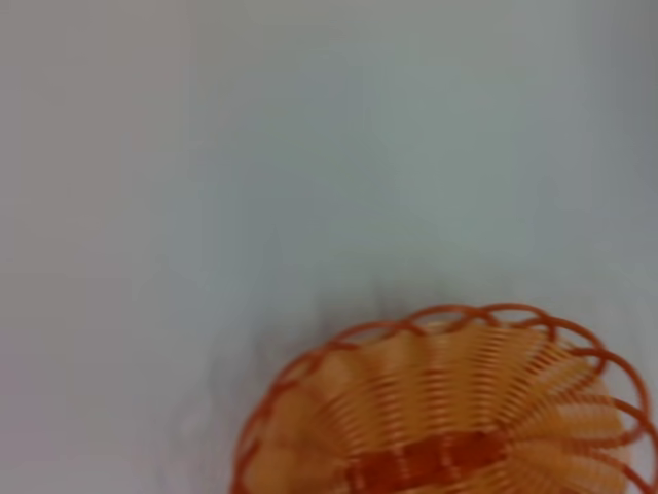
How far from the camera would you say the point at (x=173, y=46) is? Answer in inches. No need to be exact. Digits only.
11
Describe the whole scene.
A woven basket in orange and tan, with a looped reddish-orange rim, sits at the bottom of the view and is partly cut off by the edge. The rest of the photo is a plain, pale greyish surface with nothing else clearly on it. The picture is somewhat blurry.
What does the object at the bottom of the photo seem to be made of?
Woven wicker or a similar material
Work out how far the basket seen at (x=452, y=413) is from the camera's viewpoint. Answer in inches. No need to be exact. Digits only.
10
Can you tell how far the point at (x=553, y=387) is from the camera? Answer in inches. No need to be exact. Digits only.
10
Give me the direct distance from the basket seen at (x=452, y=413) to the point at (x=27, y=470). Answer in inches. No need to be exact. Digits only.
7
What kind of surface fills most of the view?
It is a plain, pale grey surface.
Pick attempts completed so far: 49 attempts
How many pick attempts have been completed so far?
49 attempts
